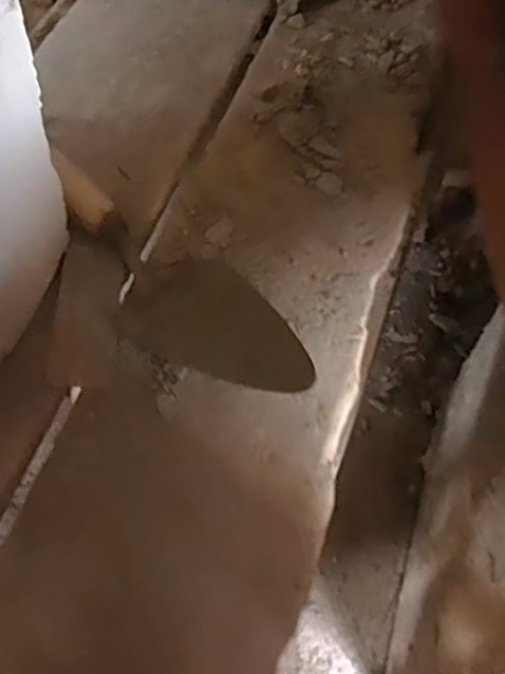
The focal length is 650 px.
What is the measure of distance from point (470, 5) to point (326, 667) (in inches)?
46.74

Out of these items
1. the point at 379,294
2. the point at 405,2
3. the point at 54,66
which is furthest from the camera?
the point at 379,294

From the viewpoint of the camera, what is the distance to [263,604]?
14.16 inches

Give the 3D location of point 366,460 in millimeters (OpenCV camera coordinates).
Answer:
(258, 280, 1508)

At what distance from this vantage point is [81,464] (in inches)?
15.50

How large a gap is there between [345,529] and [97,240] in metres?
1.136

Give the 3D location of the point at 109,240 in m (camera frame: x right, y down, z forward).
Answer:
(-0.100, -0.068, 0.453)

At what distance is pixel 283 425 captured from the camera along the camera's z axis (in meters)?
0.417

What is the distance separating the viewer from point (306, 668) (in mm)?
1286

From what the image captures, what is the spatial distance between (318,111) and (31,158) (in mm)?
279

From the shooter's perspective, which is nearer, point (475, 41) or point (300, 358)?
point (300, 358)

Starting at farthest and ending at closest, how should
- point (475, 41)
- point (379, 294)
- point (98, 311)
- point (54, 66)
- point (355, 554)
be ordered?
1. point (355, 554)
2. point (379, 294)
3. point (54, 66)
4. point (475, 41)
5. point (98, 311)

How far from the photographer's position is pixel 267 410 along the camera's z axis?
422 mm

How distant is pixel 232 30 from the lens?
0.613 m

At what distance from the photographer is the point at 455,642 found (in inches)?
34.12

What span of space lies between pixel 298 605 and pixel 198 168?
34.0 cm

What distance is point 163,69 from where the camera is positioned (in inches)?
22.86

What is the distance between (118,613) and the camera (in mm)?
354

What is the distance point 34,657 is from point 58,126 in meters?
0.398

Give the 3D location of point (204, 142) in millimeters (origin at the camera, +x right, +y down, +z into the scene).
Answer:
(-41, -165, 549)

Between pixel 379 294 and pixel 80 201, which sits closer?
pixel 80 201

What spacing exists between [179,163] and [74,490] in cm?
28.2

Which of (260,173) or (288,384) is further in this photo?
(260,173)
